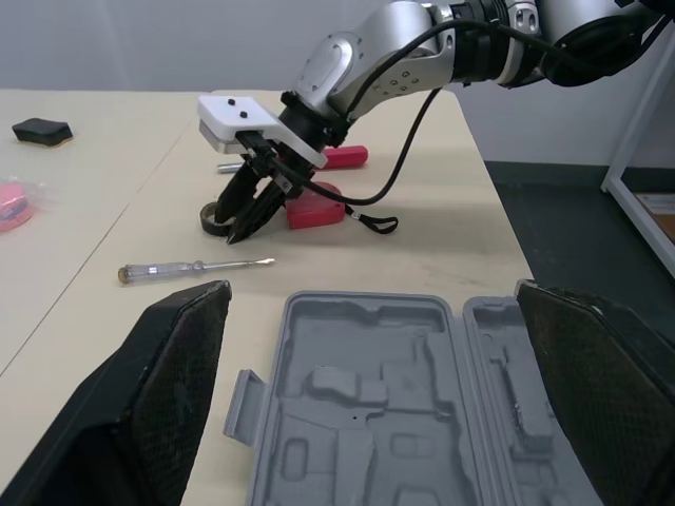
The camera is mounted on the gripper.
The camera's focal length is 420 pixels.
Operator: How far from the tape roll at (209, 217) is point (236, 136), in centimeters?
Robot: 13.1cm
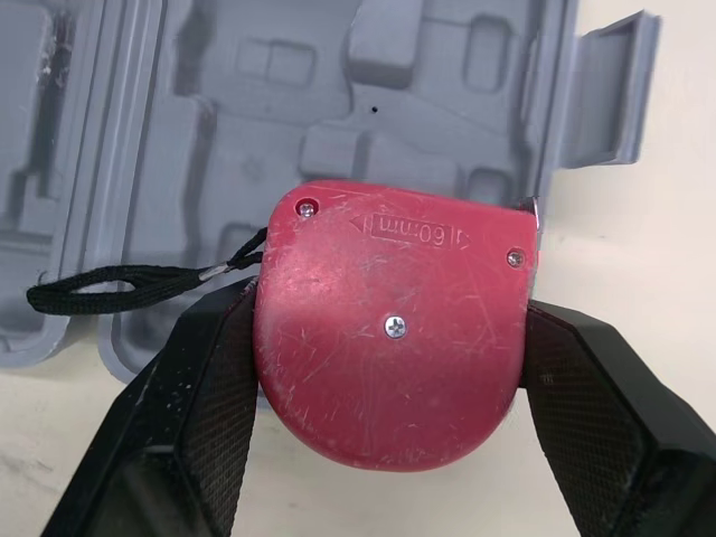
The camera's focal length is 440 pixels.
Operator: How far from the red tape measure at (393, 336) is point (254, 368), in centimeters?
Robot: 3.0cm
